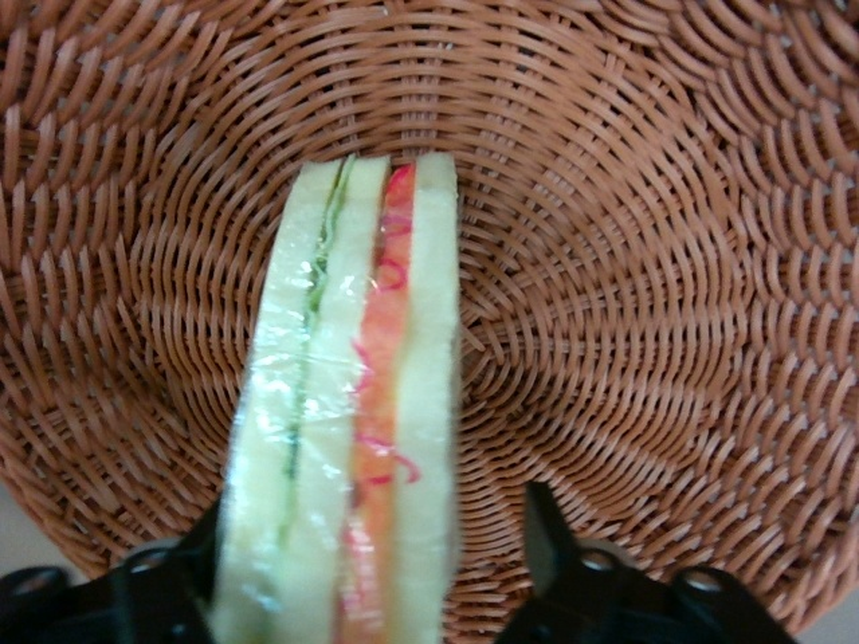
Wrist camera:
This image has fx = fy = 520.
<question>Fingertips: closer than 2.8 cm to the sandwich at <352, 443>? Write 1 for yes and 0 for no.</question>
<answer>0</answer>
